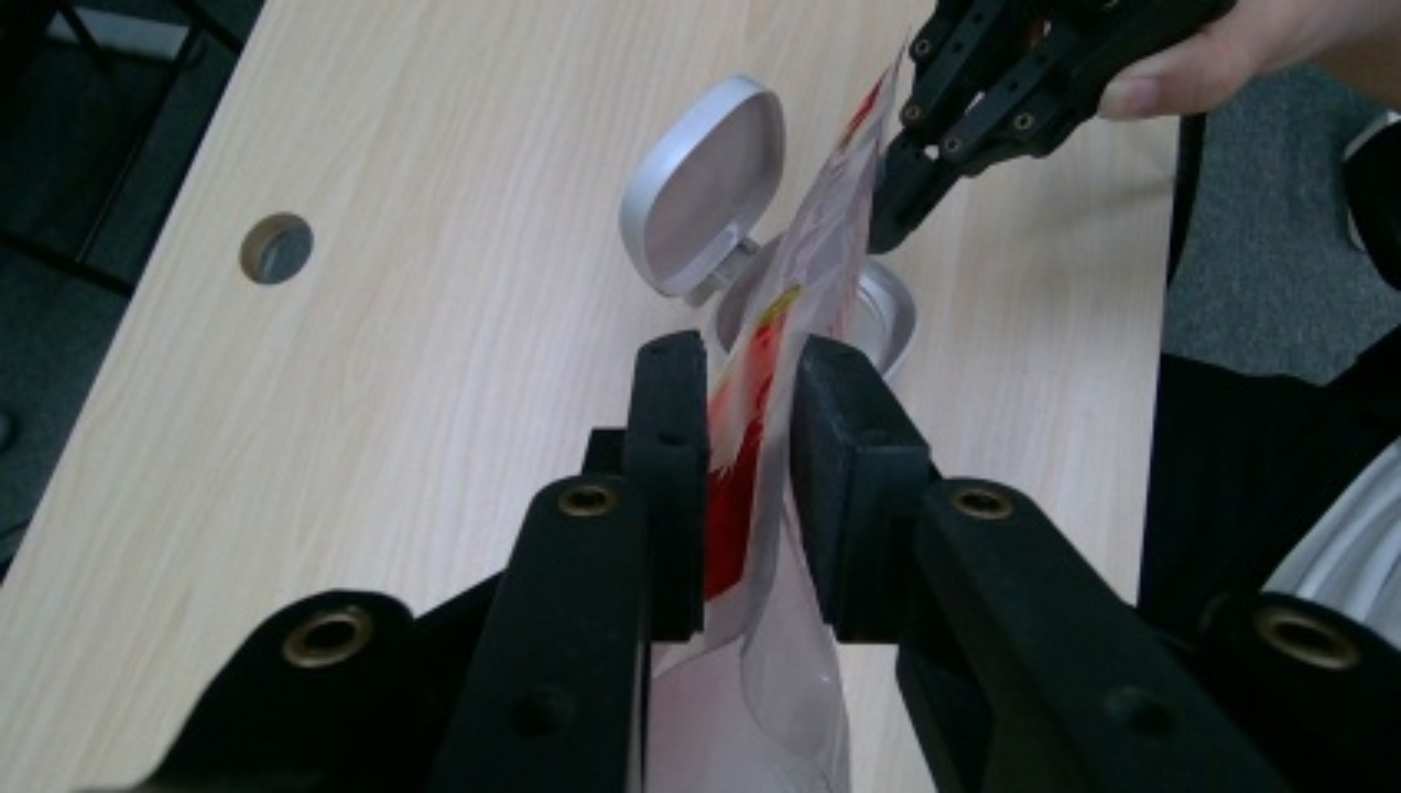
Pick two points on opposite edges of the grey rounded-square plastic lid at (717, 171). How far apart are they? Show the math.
Physical span ≈ 7.8 cm
Endpoints: (635, 266), (779, 102)
Span in the image = √((779 − 635)² + (266 − 102)²) = 218 px
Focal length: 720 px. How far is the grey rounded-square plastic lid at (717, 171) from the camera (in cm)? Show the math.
Depth = focal length × physical span / span in the image = 720 × 7.8 / 218 = 25.8 cm
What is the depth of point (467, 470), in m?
0.40
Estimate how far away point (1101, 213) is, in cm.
39.5
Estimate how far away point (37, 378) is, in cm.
124.1
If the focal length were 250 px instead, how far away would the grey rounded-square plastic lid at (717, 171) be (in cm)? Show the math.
Depth = focal length × physical span / span in the image = 250 × 7.8 / 218 = 8.9 cm
